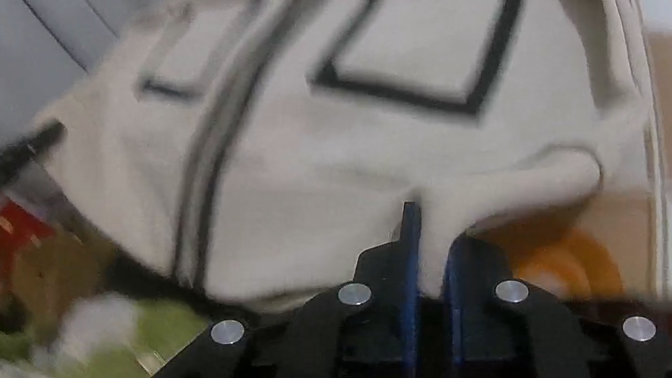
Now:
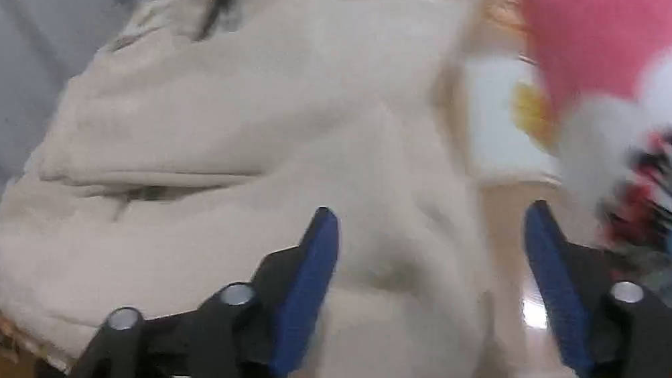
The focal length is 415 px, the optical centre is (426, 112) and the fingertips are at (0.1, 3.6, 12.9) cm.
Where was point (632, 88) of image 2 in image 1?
out of view
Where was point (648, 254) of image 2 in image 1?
out of view
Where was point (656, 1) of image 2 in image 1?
out of view
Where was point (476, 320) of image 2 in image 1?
[648, 134]
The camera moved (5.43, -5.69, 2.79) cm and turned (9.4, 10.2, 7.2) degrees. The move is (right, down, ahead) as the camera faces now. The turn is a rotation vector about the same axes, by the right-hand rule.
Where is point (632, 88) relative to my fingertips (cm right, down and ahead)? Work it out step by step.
In image 1: out of view, so can't triangulate
Depth by eye ≈ 20.1 cm
Right of the camera ≈ 10.9 cm
Down from the camera ≈ -1.3 cm
From the fingertips = (right, down, depth) − fingertips = (10.9, -1.3, 20.1) − (0.1, 3.6, 12.9) = (10.8, -4.9, 7.2) cm
Between the fingers? no
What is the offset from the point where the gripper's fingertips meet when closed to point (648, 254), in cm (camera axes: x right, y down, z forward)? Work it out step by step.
In image 1: out of view, so can't triangulate
Depth by eye ≈ 14.9 cm
Right of the camera ≈ 9.4 cm
Down from the camera ≈ 6.0 cm
From the fingertips = (right, down, depth) − fingertips = (9.4, 6.0, 14.9) − (0.1, 3.6, 12.9) = (9.3, 2.4, 2.0) cm
Between the fingers? no
